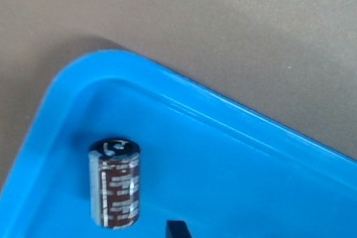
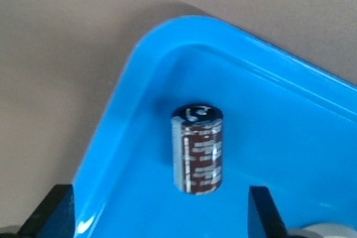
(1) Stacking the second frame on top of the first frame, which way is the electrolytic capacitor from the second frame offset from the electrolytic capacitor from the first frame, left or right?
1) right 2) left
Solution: 1)
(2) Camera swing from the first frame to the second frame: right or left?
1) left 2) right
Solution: 1)
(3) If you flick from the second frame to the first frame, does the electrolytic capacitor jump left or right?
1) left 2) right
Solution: 1)
